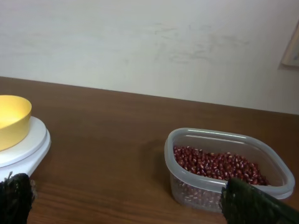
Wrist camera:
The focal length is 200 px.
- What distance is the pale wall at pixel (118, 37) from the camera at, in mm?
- Around 560 millimetres.
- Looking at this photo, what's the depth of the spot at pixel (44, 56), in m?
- Around 0.59 metres.
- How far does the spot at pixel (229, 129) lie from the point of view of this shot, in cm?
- Around 51 centimetres.
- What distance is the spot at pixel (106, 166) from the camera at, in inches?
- Around 14 inches.
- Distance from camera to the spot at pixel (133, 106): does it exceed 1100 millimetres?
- No.
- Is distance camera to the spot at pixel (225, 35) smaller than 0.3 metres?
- No.
